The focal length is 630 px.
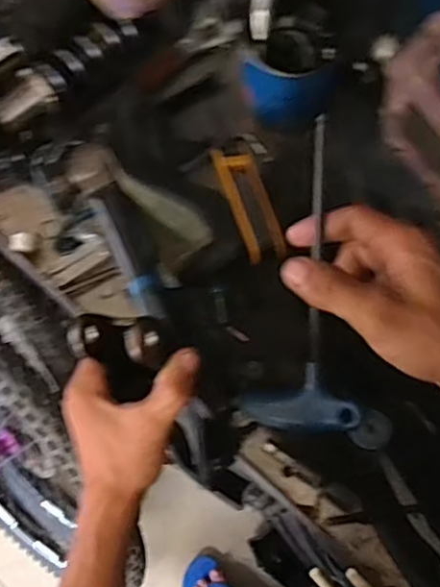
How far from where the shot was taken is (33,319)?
0.881 m

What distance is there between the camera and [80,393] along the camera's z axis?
0.438 meters

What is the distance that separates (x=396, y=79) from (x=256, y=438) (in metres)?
0.312

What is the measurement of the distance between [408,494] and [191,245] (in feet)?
0.997

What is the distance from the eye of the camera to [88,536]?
0.408m

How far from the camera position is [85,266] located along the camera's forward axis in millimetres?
637

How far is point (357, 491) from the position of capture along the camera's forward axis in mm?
553

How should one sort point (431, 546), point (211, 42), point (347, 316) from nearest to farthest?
point (347, 316), point (431, 546), point (211, 42)

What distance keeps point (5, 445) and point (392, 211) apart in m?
0.791

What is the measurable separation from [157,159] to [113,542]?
377 millimetres

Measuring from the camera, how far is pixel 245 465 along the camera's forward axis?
55.1 centimetres

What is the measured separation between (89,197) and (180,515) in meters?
0.915

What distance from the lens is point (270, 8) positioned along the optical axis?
0.633m

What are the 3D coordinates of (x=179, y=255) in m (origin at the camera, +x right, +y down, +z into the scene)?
(-0.040, -0.035, 0.617)

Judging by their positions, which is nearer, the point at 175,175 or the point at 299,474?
the point at 299,474

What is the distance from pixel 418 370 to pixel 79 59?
501 mm

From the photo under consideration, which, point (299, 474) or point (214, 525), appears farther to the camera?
point (214, 525)

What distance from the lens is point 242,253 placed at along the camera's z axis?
621 mm

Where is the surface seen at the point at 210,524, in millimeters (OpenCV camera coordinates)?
(-20, 509, 1333)

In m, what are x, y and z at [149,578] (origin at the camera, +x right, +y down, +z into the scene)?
(-0.153, 0.619, 1.292)

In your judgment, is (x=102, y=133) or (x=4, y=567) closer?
(x=102, y=133)

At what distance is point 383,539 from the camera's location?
1.773 feet

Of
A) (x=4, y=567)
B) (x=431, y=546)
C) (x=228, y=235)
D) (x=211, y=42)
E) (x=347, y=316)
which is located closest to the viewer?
(x=347, y=316)
